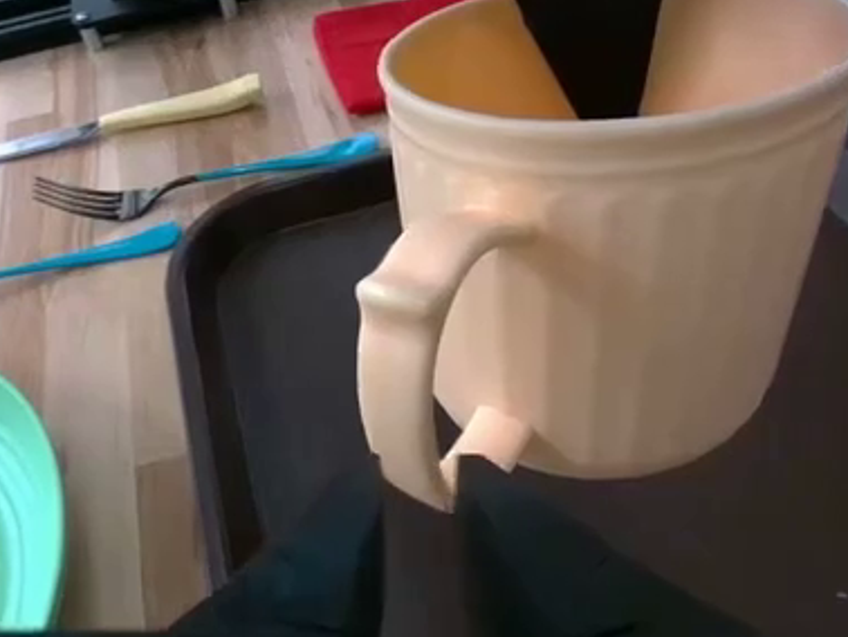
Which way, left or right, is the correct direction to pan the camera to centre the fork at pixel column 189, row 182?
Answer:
left
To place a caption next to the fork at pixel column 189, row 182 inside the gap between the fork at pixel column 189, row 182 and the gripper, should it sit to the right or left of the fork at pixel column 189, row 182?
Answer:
right
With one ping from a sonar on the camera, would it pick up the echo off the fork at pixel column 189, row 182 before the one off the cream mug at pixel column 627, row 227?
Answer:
no
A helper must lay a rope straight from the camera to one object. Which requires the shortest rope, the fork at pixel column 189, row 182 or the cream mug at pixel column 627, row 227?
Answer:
the cream mug
